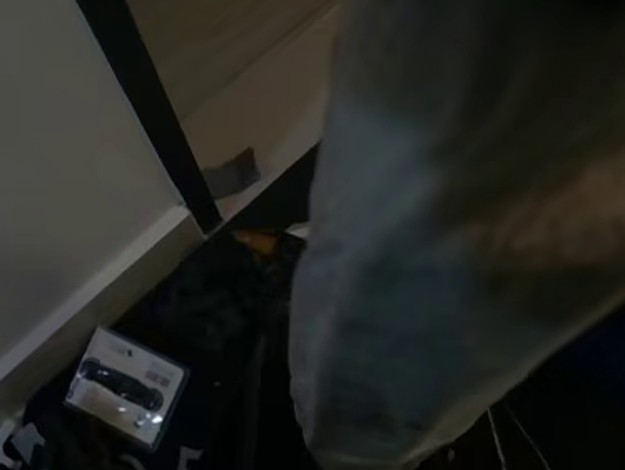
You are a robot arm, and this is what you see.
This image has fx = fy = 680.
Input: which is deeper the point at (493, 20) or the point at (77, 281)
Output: The point at (77, 281)
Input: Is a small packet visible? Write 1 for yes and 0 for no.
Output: 1
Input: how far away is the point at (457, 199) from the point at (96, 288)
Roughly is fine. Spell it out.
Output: Seventy-five centimetres
